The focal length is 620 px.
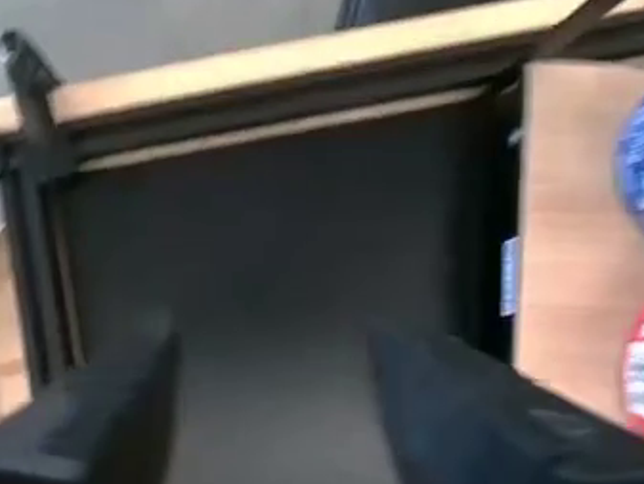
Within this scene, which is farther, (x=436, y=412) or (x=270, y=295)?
(x=270, y=295)

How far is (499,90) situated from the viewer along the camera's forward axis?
334 mm

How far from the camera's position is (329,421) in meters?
0.32

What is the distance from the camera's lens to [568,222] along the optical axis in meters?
0.29

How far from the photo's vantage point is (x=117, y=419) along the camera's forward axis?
0.06 metres

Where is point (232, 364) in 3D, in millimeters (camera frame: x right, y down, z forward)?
(-46, 62, 313)

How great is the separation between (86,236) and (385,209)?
0.15 metres

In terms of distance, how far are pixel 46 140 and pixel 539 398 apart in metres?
0.27

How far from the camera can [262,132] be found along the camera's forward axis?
322mm

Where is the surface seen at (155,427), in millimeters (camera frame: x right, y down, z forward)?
(-23, 25, 83)

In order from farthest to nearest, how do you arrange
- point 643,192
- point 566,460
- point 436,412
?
point 643,192 > point 436,412 > point 566,460

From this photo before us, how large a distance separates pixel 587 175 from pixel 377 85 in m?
0.10

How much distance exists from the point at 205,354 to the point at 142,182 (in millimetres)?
95

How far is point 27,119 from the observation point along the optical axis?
0.909 ft

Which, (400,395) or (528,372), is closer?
(400,395)

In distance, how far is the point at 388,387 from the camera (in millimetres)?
99

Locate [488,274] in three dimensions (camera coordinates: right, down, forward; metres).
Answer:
(0.081, 0.016, 0.328)

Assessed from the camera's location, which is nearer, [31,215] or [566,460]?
[566,460]

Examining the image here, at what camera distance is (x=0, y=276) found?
301mm

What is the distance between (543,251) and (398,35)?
0.13m

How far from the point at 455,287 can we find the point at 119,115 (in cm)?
19.2

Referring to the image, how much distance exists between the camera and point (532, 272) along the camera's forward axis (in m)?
0.29

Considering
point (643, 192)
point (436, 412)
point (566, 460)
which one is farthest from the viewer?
point (643, 192)
